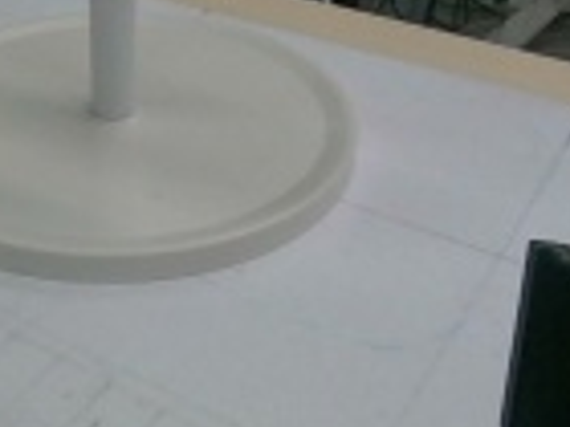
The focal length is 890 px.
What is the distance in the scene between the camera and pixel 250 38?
0.454 m

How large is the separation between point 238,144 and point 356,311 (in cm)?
9.6

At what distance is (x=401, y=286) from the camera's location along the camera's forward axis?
32.4 centimetres

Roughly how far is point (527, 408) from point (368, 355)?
18.5cm

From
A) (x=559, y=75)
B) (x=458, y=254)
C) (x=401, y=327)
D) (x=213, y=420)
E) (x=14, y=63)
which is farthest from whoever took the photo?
(x=559, y=75)

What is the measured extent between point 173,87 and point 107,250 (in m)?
0.122

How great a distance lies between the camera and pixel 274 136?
37.7cm

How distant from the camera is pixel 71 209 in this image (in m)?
0.323

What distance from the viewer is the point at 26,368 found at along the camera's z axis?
0.269 meters

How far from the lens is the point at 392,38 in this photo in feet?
1.697

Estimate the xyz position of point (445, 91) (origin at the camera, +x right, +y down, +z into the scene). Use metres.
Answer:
(0.072, -0.057, 0.446)

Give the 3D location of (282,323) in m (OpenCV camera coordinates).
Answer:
(-0.002, 0.037, 0.301)

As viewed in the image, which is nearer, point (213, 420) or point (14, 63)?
point (213, 420)

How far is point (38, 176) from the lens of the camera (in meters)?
0.337

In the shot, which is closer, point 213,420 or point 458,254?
point 213,420

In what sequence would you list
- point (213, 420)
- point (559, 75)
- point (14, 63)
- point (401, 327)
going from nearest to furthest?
point (213, 420) < point (401, 327) < point (14, 63) < point (559, 75)

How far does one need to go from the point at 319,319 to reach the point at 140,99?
0.476ft

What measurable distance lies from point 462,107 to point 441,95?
1.3 cm

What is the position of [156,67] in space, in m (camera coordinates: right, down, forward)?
(-0.062, -0.070, 0.422)

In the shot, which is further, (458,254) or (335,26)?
(335,26)

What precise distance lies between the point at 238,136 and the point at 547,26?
76.25 inches

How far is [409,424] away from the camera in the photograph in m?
0.271

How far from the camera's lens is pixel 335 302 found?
1.027 feet
